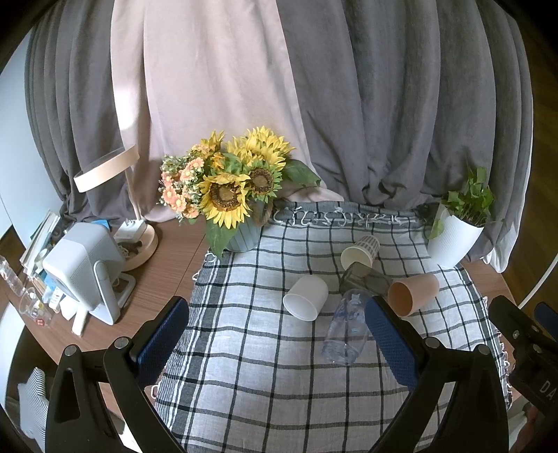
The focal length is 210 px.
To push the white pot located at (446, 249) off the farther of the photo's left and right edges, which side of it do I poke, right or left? Right
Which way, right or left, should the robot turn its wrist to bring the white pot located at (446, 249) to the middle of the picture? Right
